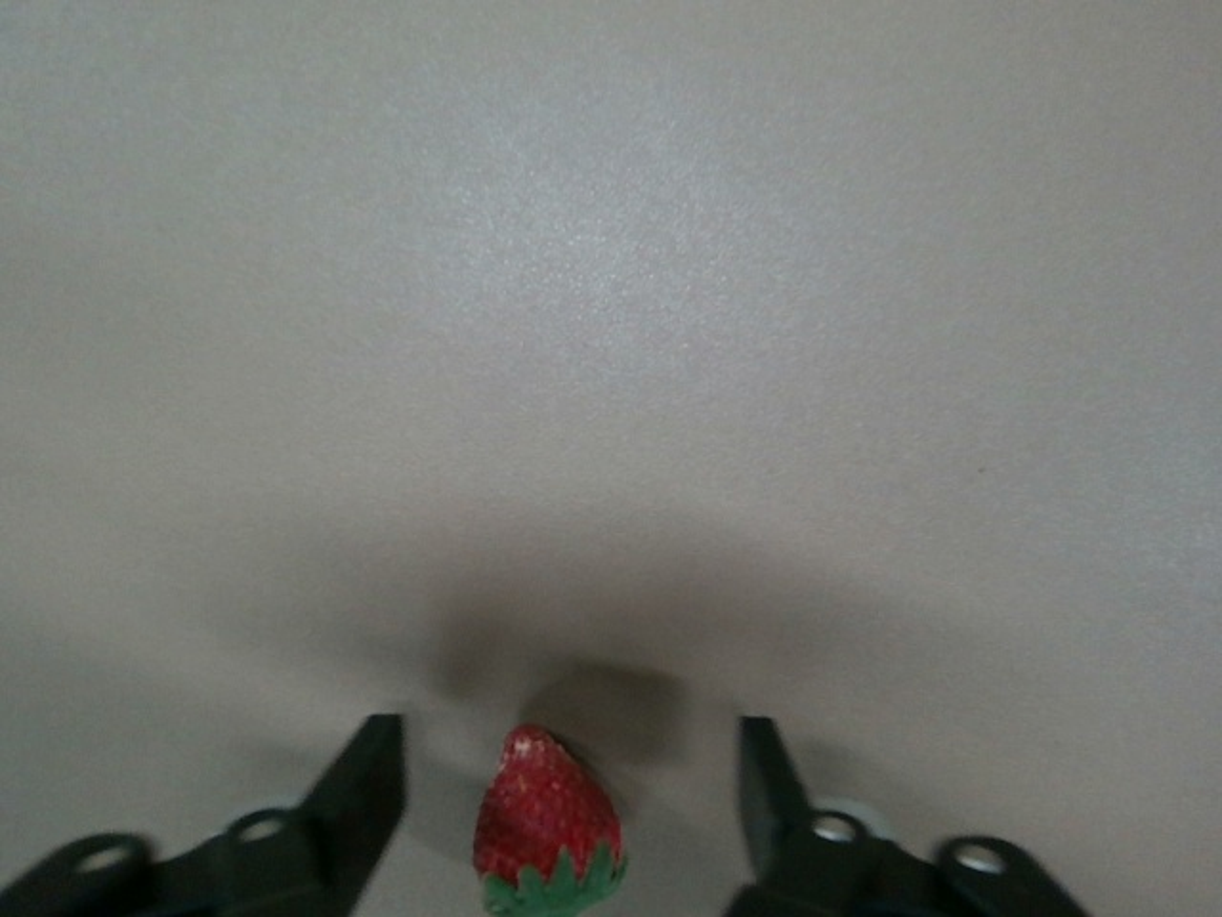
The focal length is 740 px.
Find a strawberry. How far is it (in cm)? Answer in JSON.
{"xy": [548, 851], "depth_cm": 14.0}
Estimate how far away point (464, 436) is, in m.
0.159
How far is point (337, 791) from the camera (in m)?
0.123
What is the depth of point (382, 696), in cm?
16.3
